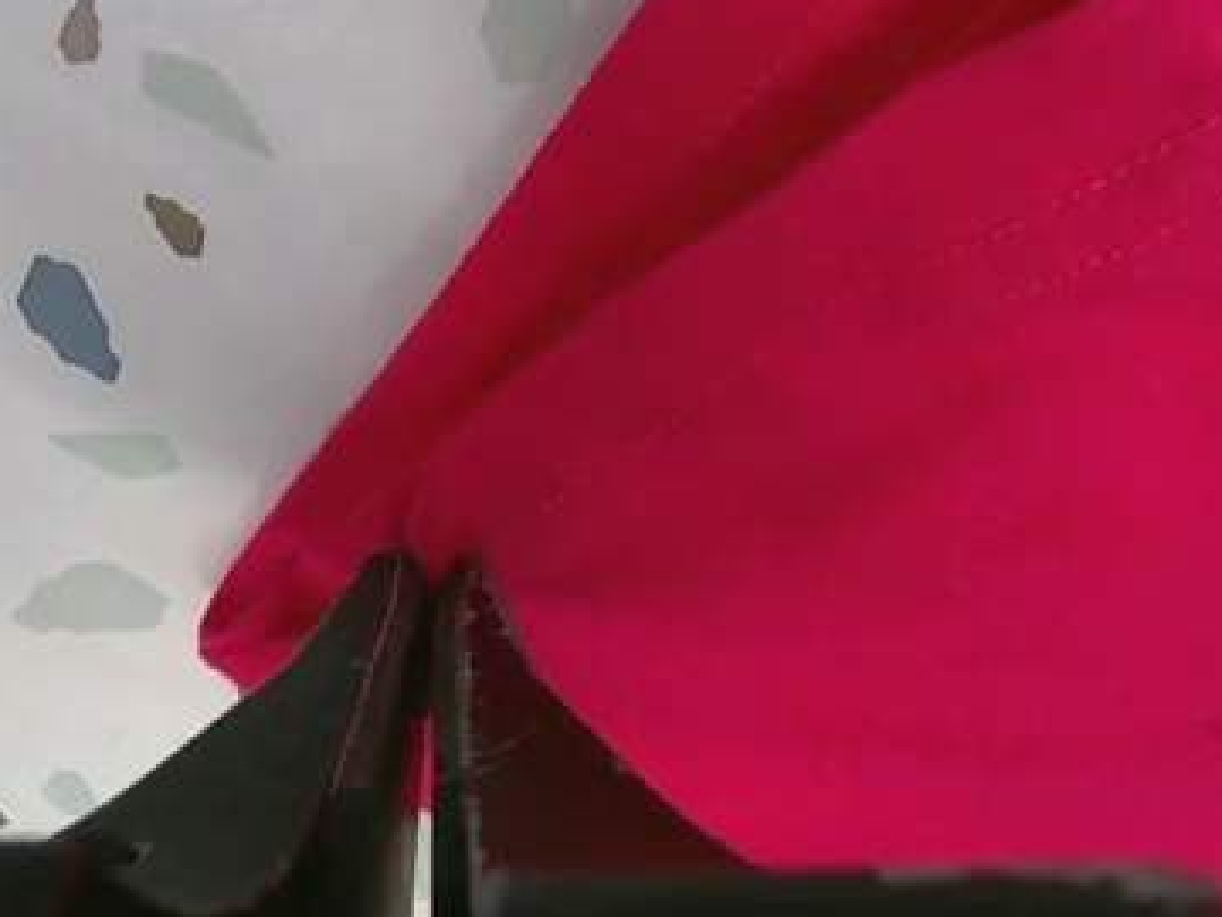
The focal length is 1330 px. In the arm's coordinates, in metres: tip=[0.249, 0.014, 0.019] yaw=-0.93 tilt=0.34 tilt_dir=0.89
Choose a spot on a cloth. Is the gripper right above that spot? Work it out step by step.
Cloth: at (982, 405)
Going straight down, the gripper lands at: (438, 545)
Gap right in the image ≈ 0.058 m
Gap up in the image ≈ 0.024 m
Image right, in the arm's axes = (cos(yaw), sin(yaw)) = (cos(-0.93), sin(-0.93)) = (0.598, -0.802)
Image up, in the arm's axes = (-sin(yaw), cos(yaw)) = (0.802, 0.598)
Move = gap right × image right + gap up × image up = 0.058 × (0.598, -0.802) + 0.024 × (0.802, 0.598) = (0.054, -0.032) m
Target = tip + move = (0.249, 0.014) + (0.054, -0.032) = (0.303, -0.018) m
Distance to move = √(0.054² + (-0.032)²) = 0.063 m
Lined up (within 0.02 m)? 0.063 ≥ 0.02, so no
